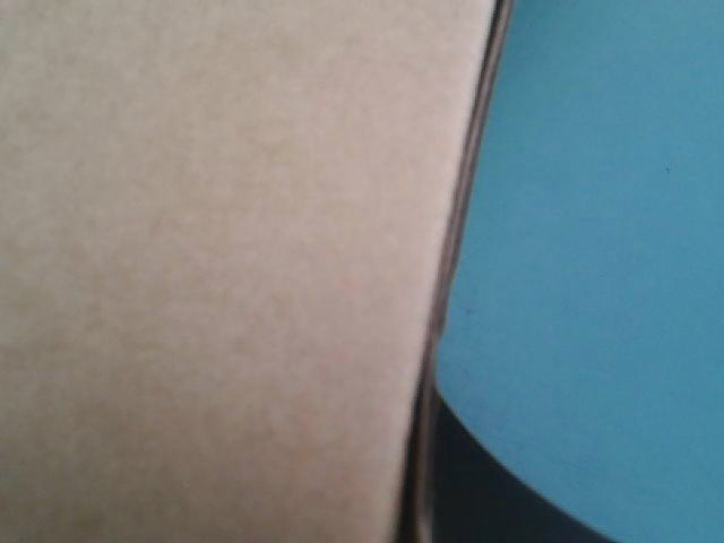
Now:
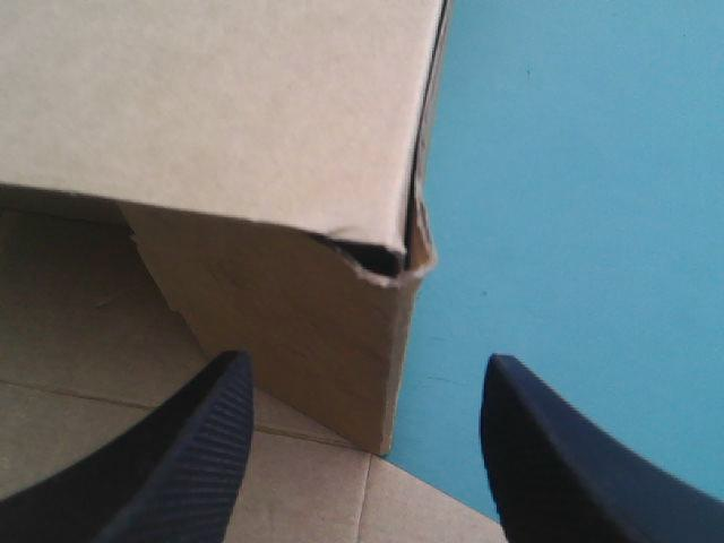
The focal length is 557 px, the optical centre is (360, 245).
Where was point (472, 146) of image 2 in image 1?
[574, 285]
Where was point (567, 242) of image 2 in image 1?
[693, 470]
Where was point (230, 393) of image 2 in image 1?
on the gripper
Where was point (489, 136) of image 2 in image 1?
[602, 273]
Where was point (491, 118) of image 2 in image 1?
[609, 245]
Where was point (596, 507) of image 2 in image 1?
on the gripper
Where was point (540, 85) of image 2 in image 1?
[689, 205]
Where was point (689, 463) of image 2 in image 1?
out of view
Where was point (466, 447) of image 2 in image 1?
out of view
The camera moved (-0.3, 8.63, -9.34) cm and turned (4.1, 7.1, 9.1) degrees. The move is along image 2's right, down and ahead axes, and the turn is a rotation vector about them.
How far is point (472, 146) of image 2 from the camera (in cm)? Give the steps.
Same point in image 1: (574, 285)
Lens distortion: small
Without the rotation = (574, 285) rotated by (-4.1, -7.1, -9.1) degrees = (506, 295)
Parallax in y = 295 - 146 = 149 px
Pixels from centre = 295 - 245 = 50 px
Depth = (focal length * move down - pixels from centre * move ahead) / parallax = (557 * 8.63 - 50 * (-9.34)) / 149 = (4806.91 - (-467)) / 149 = 5273.91 / 149 = 35.4 cm
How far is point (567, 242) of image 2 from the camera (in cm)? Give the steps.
Same point in image 1: (693, 470)
Lens distortion: small
Without the rotation = (693, 470) rotated by (-4.1, -7.1, -9.1) degrees = (645, 452)
Parallax in y = 452 - 242 = 210 px
Pixels from centre = 452 - 245 = 207 px
Depth = (focal length * move down - pixels from centre * move ahead) / parallax = (557 * 8.63 - 207 * (-9.34)) / 210 = (4806.91 - (-1933.38)) / 210 = 6740.29 / 210 = 32.1 cm
